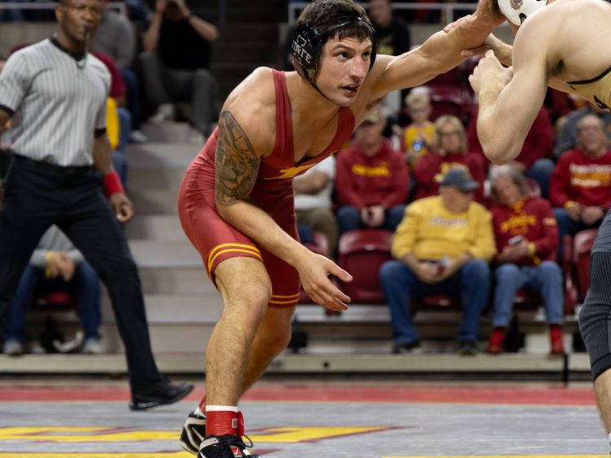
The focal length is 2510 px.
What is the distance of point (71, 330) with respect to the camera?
16761 mm

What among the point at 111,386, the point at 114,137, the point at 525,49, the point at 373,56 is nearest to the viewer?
the point at 525,49

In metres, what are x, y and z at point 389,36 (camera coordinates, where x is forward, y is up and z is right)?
(19.61, 1.50, 0.66)

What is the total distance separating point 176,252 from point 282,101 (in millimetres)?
11270

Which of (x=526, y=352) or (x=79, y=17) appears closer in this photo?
(x=79, y=17)

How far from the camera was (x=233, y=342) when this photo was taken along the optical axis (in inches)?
280

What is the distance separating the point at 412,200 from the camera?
17848 mm

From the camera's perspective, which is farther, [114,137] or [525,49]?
[114,137]

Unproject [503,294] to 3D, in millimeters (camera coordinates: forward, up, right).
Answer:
(15829, -414, 1251)

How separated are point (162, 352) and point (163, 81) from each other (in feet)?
13.9

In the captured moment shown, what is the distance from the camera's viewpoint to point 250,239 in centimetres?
748

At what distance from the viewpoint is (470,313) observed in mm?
15787

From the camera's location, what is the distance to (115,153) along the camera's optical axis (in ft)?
59.5

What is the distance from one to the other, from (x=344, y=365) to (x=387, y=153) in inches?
85.3

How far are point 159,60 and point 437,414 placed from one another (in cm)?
967

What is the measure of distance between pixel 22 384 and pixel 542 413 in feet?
16.0

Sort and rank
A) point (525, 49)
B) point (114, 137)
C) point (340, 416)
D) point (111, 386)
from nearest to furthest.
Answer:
1. point (525, 49)
2. point (340, 416)
3. point (111, 386)
4. point (114, 137)

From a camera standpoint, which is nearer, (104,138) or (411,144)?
(104,138)

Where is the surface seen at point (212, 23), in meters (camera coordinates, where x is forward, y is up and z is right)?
(24.81, 2.03, -0.92)

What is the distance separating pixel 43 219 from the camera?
1092 cm

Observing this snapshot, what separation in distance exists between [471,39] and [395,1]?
47.9 ft

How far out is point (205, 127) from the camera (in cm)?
1997

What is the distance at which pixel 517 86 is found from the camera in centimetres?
589
